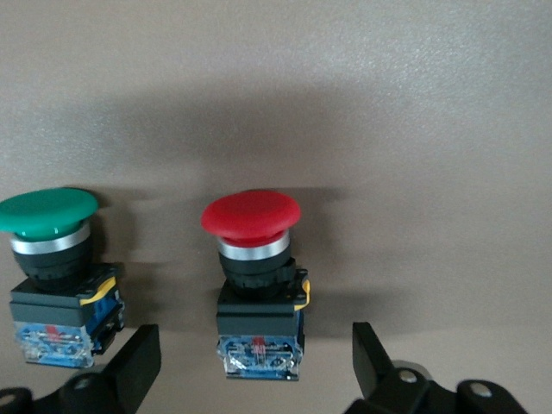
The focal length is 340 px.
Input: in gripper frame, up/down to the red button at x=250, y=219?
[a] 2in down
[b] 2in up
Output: [b]
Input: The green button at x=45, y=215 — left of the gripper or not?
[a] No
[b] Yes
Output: [b]
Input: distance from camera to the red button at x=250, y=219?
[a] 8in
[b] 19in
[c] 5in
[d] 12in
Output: [c]
